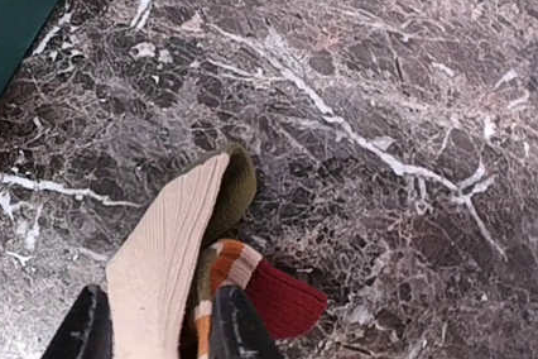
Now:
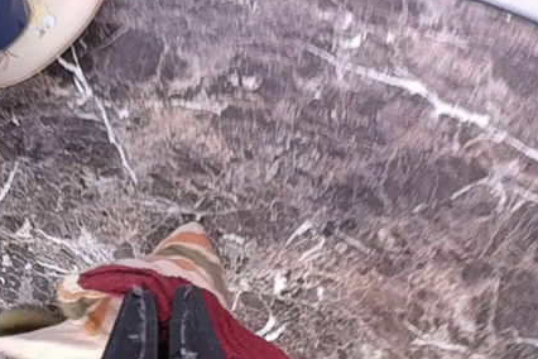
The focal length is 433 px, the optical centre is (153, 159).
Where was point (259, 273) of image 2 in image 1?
[470, 112]
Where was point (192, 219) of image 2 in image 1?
[399, 39]
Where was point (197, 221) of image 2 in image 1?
[405, 43]
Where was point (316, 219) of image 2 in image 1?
[520, 70]
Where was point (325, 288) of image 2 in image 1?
[530, 145]
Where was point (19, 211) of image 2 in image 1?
[187, 3]
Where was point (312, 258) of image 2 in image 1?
[519, 109]
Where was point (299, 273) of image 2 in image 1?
[508, 122]
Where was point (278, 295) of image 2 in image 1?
[488, 140]
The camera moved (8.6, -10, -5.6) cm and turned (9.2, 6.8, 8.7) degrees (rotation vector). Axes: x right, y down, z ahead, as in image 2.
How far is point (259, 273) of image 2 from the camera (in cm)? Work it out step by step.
Match in image 1: (470, 112)
Lens distortion: too large to triangulate
Depth by eye ≈ 29.4 cm
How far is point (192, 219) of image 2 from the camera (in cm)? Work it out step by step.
Match in image 1: (399, 39)
Lens distortion: too large to triangulate
Depth by eye ≈ 31.7 cm
